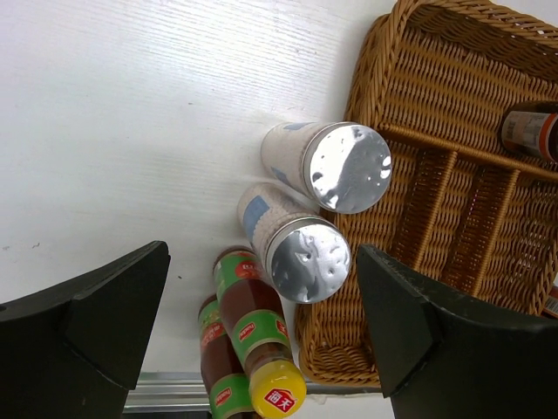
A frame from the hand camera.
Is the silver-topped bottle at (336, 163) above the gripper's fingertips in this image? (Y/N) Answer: Y.
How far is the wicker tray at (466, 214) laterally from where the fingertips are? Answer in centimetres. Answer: Roughly 23.9 cm right.
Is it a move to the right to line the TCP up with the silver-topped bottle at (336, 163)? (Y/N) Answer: Y.
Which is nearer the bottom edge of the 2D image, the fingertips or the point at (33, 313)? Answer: The point at (33, 313) is nearer the bottom of the 2D image than the fingertips.
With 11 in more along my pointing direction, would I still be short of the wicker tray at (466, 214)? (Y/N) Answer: N.
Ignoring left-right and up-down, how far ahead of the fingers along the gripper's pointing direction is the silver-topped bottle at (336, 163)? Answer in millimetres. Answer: 76 mm in the pointing direction.
